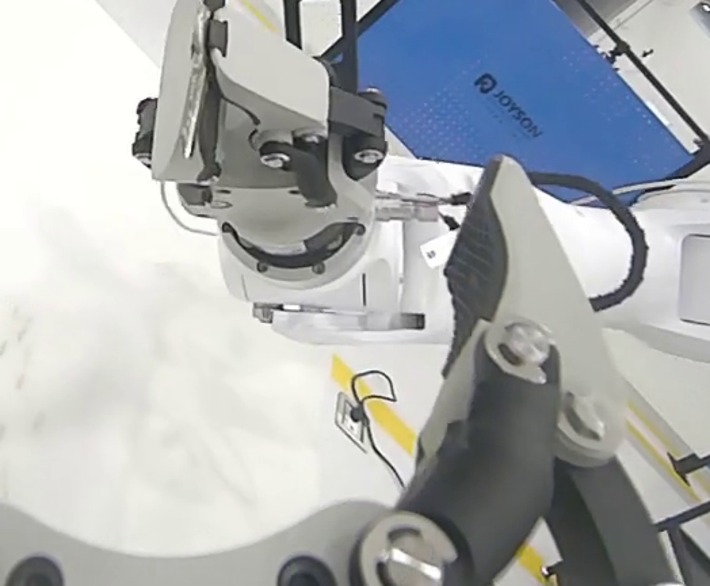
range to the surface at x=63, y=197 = 15.9 inches
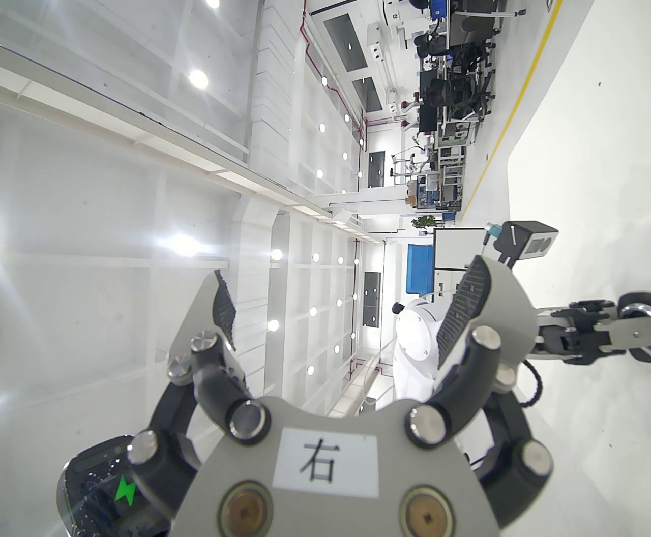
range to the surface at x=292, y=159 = 198.3 inches
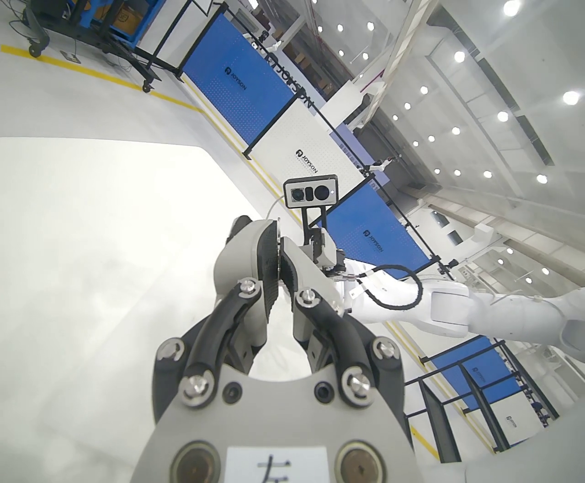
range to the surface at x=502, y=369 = 117.1 inches
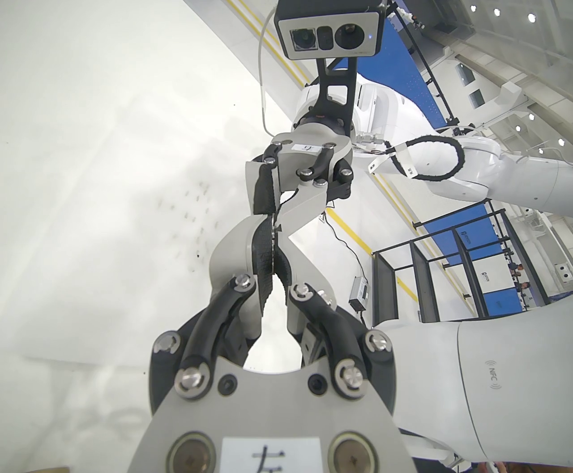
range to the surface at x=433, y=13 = 155.2 inches
